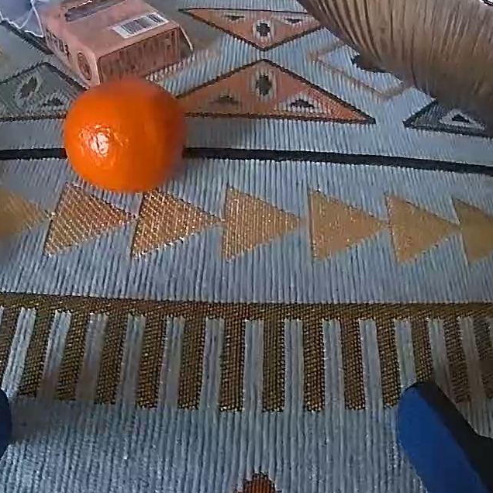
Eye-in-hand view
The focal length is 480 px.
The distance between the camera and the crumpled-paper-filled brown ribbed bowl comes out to twelve centimetres.
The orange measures four centimetres across.
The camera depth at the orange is fourteen centimetres.
